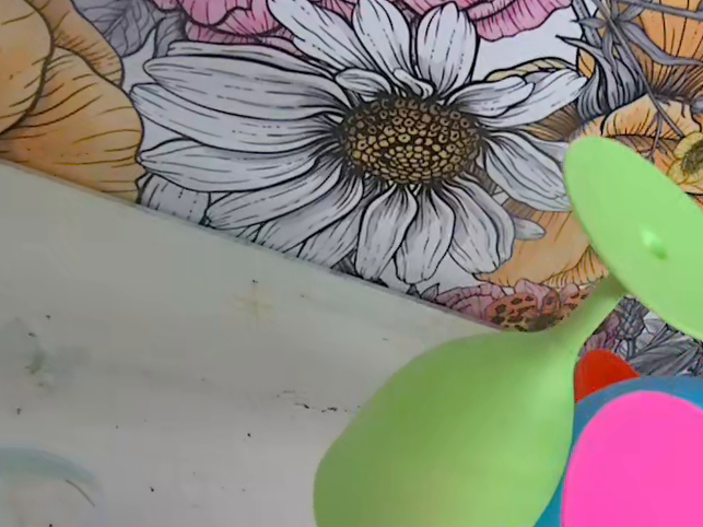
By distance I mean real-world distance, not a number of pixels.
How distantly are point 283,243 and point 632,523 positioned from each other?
1.763 feet

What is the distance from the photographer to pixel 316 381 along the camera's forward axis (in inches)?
22.38

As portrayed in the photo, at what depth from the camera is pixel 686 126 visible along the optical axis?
1.940 feet

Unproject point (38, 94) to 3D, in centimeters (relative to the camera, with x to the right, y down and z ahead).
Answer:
(-17.4, -8.9, 54.3)

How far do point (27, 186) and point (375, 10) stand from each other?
23.6cm

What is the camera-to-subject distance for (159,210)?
2.019 ft

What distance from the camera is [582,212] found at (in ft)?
0.637

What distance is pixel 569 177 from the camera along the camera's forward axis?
0.673 feet

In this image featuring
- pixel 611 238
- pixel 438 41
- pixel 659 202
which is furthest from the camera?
pixel 438 41

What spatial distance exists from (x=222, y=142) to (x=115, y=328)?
0.143 m

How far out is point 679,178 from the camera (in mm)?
632

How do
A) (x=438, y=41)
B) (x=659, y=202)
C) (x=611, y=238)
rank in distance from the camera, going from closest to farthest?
(x=611, y=238) < (x=659, y=202) < (x=438, y=41)

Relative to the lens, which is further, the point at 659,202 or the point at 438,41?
the point at 438,41

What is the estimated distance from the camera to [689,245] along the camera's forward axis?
0.706ft

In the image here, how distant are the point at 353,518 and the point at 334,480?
1.6cm

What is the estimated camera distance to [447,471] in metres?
0.243

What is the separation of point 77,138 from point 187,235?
0.083 m

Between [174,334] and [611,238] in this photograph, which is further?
[174,334]

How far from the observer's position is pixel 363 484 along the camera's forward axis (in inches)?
10.27

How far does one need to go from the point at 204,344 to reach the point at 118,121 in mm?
142

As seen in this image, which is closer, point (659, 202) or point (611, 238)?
point (611, 238)

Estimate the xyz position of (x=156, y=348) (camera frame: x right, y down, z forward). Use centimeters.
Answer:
(-11.3, 5.3, 51.8)

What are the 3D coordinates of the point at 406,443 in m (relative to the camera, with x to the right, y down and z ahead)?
(0.018, 0.056, 0.250)
